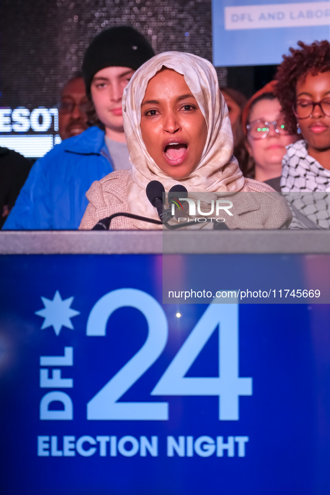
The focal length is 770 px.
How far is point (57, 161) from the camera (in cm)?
200.6
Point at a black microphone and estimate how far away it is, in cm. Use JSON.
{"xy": [156, 196], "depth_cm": 111.8}
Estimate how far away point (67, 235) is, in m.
1.02
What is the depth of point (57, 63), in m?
2.71
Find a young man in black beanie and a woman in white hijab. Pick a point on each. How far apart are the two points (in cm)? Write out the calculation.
Young man in black beanie: pixel (90, 146), depth ≈ 203.1 cm
Woman in white hijab: pixel (180, 149), depth ≈ 152.0 cm
Gap in the image plane ≈ 23.8 cm
Depth gap = 203.1 - 152.0 = 51.1 cm
Straight-line distance = √(gap in the image plane² + depth gap²) = √(23.8² + 51.1²) = 56.4 cm
